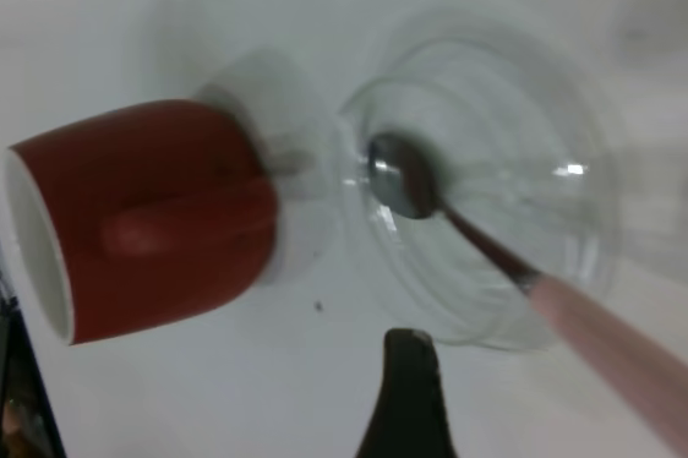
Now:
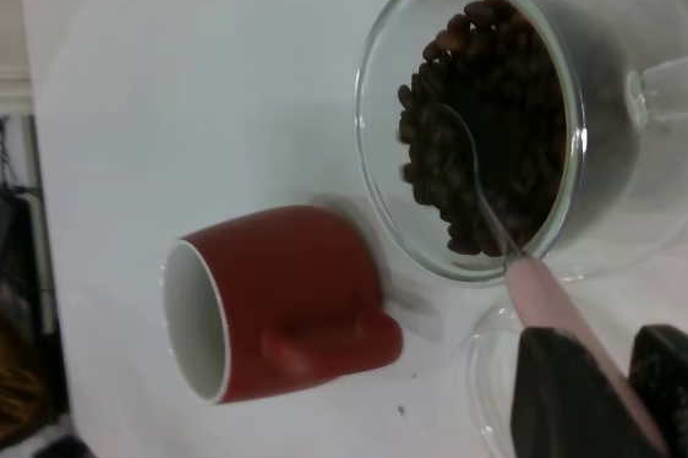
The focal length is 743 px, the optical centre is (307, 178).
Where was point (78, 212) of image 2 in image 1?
hidden
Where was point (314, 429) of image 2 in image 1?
[257, 390]
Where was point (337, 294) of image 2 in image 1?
[195, 170]
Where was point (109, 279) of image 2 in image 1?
hidden
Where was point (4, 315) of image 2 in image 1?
[29, 443]
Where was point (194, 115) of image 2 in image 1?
[83, 96]
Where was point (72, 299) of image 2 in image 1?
[54, 378]
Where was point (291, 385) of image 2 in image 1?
[165, 293]
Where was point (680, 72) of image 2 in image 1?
out of view
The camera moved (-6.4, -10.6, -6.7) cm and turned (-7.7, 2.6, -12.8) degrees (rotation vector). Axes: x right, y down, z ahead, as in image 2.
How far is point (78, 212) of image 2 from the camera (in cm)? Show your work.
In image 1: hidden, so can't triangulate
Depth by eye ≈ 80.8 cm
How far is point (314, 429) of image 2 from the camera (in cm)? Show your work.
In image 1: (257, 390)
Lens distortion: small
With the camera's turn undone = (257, 390) rotated by (7.7, -2.6, 12.8) degrees = (191, 268)
Shift in y = 268 - 429 = -161 px
Pixels from centre = 268 - 178 = 90 px
Depth = (focal length × move down - pixels from centre × move ahead) / shift = (743 × (-10.6) - 90 × (-6.7)) / (-161) = (-7875.8 - (-603)) / (-161) = -7272.8 / (-161) = 45.2 cm
